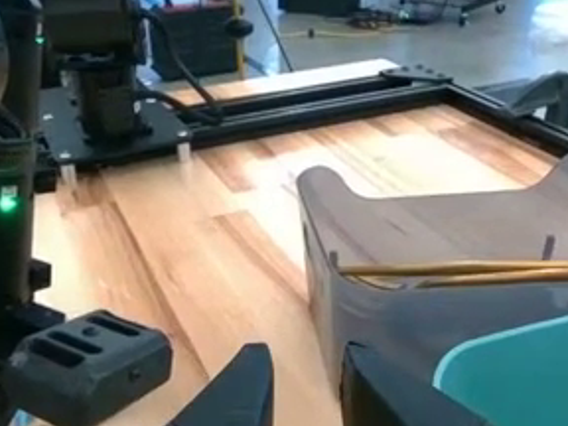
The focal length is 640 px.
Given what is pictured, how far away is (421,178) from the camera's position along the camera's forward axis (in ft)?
1.86

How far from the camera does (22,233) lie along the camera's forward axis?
242 mm

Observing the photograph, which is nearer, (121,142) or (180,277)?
(180,277)

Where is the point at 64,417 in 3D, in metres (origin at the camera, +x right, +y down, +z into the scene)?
(-0.072, 0.066, 0.200)

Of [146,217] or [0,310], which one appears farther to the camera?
[146,217]

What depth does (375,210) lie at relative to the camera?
40.6 cm

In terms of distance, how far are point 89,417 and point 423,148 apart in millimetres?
484

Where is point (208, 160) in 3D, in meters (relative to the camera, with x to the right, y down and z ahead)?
(-0.072, -0.048, 0.601)

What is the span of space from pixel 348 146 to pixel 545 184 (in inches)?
9.56

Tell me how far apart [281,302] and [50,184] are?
267 mm

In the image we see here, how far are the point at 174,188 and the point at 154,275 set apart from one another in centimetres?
13.3

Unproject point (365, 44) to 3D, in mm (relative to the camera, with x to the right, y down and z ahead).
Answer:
(489, -1015, 3984)

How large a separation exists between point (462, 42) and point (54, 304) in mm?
3928

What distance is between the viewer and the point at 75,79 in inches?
22.26

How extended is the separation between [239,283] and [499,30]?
4.20 metres

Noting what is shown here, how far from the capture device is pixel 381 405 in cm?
8.7

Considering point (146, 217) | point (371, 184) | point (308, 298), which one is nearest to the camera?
point (308, 298)

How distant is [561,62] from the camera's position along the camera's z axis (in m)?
2.21

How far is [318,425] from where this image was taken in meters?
0.32

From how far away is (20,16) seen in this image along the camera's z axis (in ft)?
0.75

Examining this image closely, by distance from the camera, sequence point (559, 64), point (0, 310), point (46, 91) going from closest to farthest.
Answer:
point (0, 310) < point (46, 91) < point (559, 64)

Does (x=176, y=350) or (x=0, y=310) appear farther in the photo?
(x=176, y=350)

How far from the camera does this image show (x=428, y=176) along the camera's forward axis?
57.2 centimetres
